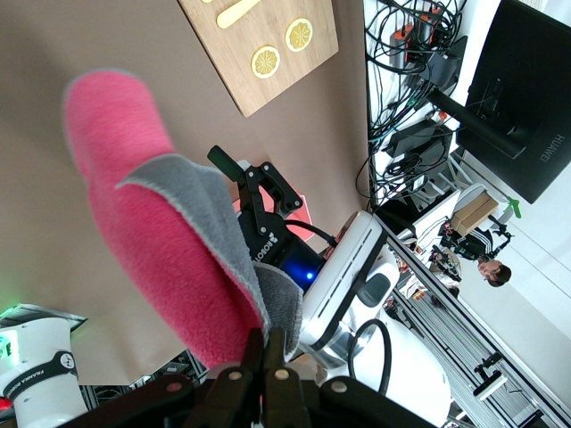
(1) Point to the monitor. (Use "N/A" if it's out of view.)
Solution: (526, 99)
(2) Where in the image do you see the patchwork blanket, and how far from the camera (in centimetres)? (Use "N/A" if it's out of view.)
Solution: N/A
